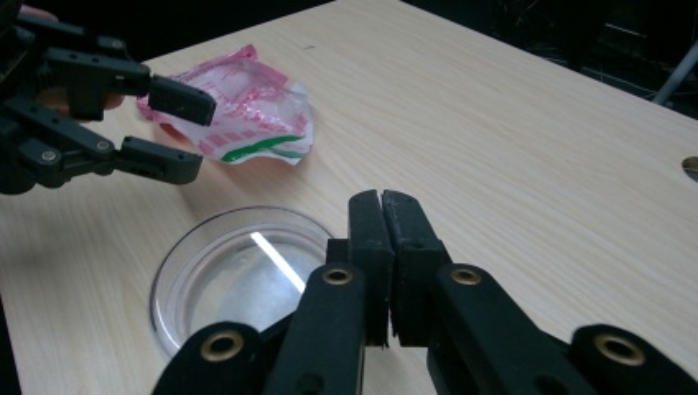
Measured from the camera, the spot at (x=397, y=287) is 8.2 cm away.
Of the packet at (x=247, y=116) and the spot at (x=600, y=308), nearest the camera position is the spot at (x=600, y=308).
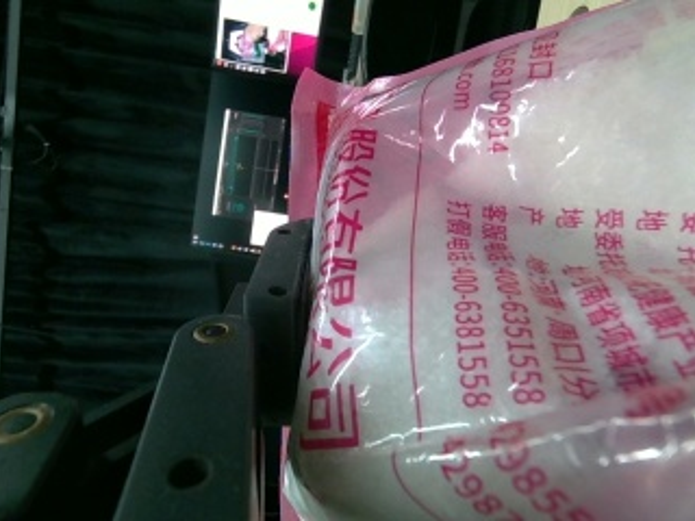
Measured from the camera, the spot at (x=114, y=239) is 189.2 cm away.
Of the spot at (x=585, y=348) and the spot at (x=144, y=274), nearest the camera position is the spot at (x=585, y=348).
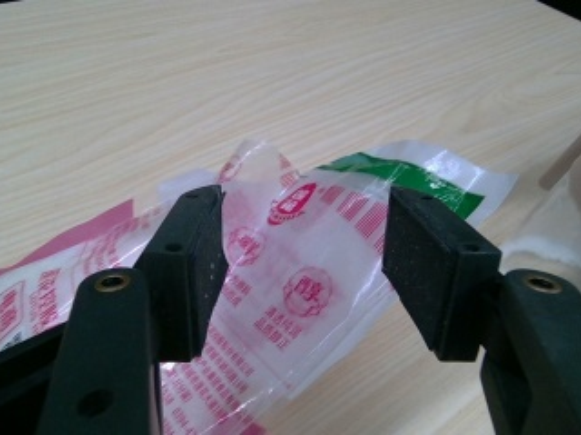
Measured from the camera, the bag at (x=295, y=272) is 15.7 cm away.
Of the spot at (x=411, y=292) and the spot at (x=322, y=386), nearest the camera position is the spot at (x=411, y=292).
